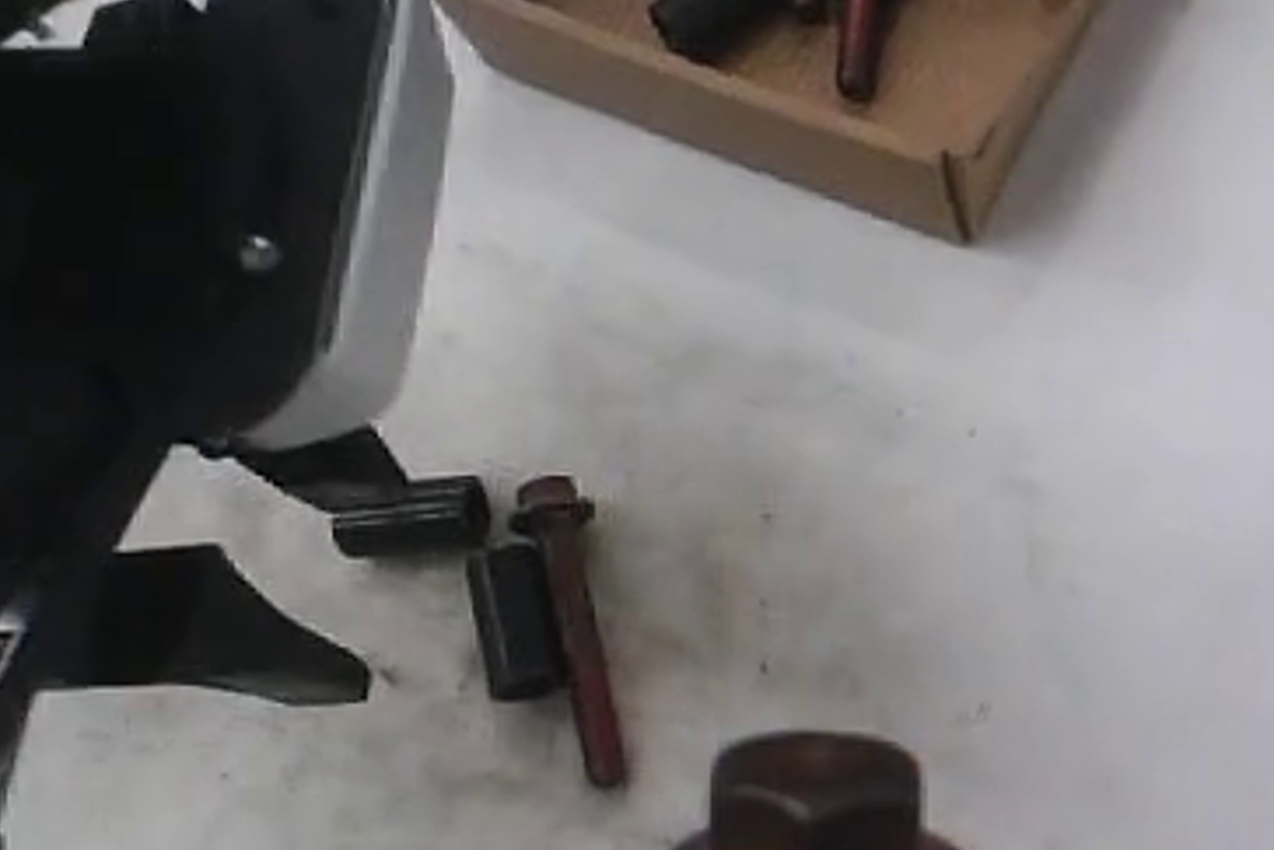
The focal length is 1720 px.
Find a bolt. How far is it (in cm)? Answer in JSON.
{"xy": [547, 508], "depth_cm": 40.6}
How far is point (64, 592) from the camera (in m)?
0.256
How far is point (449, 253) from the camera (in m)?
0.456
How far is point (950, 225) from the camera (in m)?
0.419
